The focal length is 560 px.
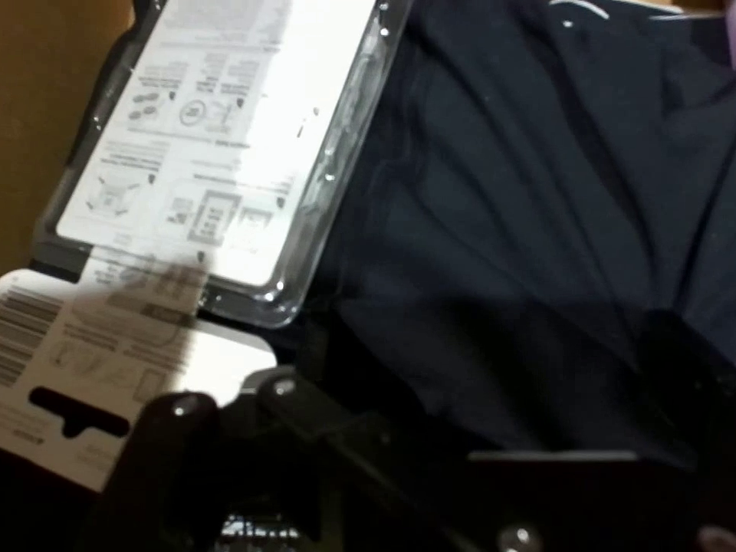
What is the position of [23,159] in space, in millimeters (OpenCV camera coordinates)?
(-127, -43, 210)

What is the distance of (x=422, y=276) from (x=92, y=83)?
0.17m

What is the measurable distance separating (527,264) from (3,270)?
0.18 metres

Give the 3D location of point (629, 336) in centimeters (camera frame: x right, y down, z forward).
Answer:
(7.5, 1.8, 15.9)

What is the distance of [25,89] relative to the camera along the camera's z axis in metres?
0.21

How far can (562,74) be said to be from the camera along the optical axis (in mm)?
189

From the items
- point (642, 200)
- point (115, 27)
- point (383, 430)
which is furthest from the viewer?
point (115, 27)

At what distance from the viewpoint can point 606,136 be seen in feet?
0.58

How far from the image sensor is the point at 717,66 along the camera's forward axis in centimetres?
18.0

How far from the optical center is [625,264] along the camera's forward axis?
16.6cm

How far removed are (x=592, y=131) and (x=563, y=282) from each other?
0.172 feet

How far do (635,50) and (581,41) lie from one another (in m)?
0.02

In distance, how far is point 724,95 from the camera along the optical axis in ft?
0.57

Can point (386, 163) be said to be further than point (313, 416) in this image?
Yes

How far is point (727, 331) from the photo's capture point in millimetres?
154

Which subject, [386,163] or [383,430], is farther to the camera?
[386,163]

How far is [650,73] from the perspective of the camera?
0.18m

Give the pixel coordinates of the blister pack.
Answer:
(209, 146)
